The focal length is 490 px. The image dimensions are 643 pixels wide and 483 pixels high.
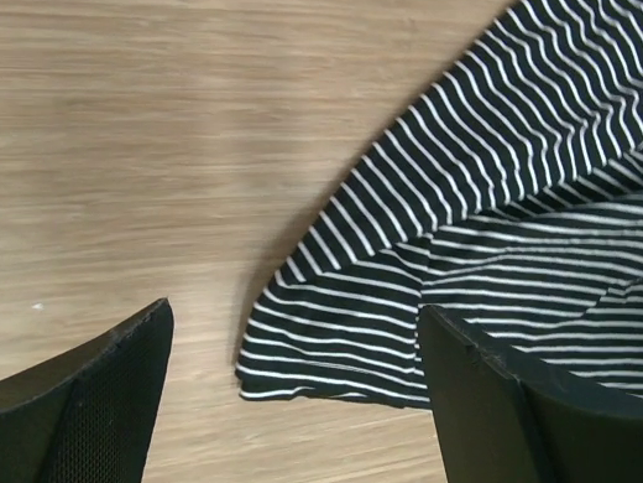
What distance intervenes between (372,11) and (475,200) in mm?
121

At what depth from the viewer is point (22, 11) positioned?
0.226 meters

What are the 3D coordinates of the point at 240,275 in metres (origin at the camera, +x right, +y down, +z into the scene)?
(-0.046, 0.020, 0.277)

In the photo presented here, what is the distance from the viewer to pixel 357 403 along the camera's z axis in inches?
12.27

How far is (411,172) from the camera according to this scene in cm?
27.1

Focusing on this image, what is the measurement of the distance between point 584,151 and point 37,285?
0.314m

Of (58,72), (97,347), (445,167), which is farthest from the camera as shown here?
(445,167)

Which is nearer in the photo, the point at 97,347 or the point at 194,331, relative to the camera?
the point at 97,347

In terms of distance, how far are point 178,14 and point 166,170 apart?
0.260ft

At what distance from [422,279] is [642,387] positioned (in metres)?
0.227

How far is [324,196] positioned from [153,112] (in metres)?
0.103

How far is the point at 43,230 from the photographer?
24.3 cm

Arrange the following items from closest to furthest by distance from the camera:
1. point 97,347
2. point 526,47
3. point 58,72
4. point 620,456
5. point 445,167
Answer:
point 620,456, point 97,347, point 58,72, point 445,167, point 526,47

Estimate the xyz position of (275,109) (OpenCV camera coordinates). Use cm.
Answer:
(-2.6, -7.2, 26.9)

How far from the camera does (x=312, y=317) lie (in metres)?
0.270

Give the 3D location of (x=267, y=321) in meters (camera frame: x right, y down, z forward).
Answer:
(-0.030, 0.044, 0.266)

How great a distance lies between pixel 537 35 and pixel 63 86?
0.266 m

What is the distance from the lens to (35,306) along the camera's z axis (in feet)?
0.809

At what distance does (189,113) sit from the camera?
10.07 inches

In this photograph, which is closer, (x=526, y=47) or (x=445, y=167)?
(x=445, y=167)

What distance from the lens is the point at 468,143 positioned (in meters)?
0.276

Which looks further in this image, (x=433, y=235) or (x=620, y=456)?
(x=433, y=235)

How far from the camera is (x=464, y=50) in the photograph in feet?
0.975
